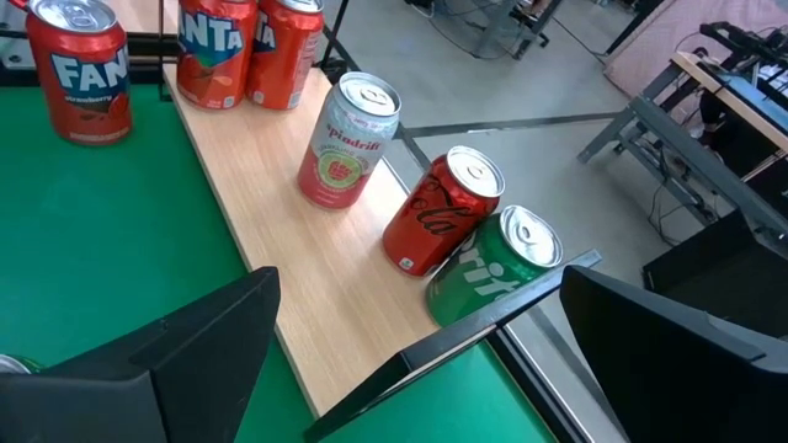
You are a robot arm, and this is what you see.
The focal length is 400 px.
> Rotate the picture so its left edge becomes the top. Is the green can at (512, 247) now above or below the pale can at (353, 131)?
below
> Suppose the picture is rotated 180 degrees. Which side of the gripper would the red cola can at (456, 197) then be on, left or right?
left
